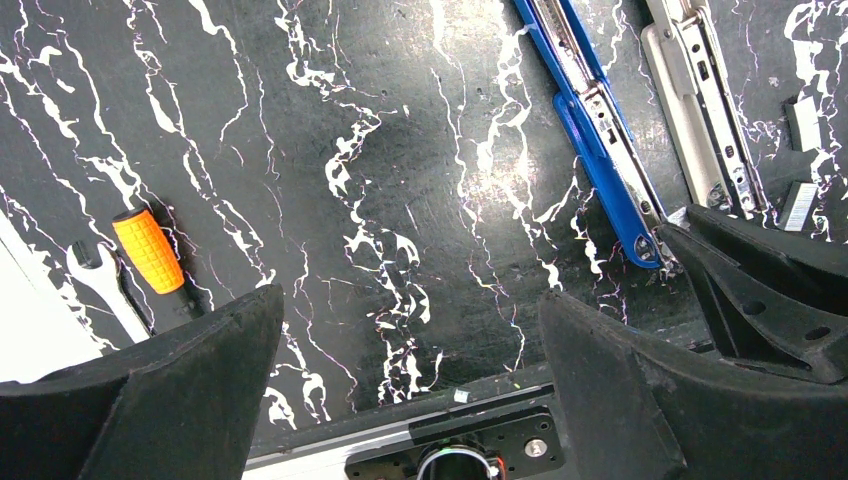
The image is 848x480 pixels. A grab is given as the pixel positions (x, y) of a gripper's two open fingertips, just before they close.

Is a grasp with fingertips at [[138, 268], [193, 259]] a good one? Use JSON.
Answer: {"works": true}

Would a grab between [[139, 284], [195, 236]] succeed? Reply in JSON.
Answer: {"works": true}

